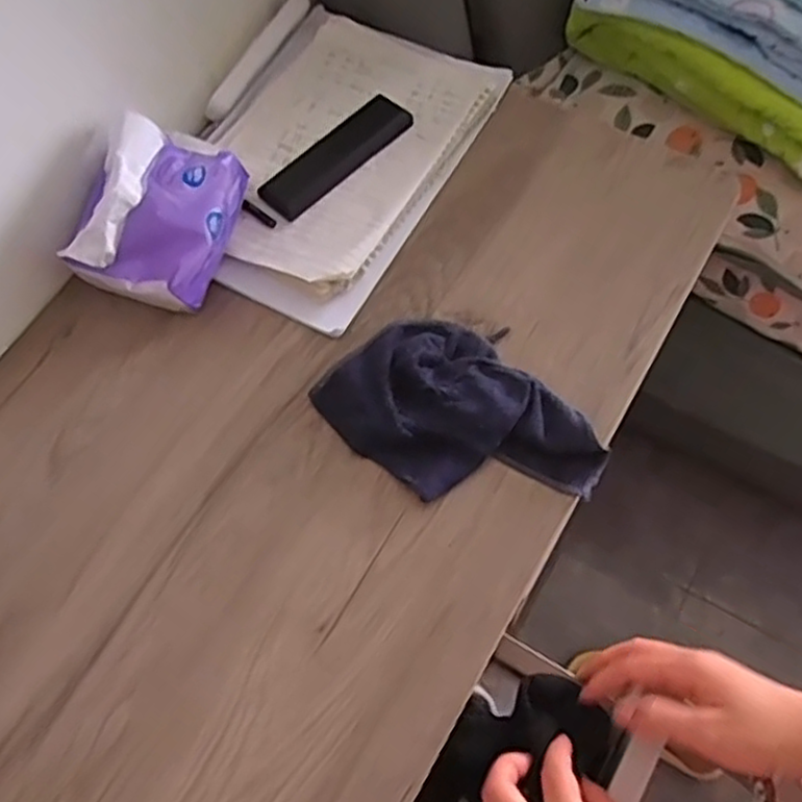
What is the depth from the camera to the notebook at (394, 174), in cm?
62.8
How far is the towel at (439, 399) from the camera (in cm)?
51.7
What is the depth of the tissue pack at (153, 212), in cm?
55.8
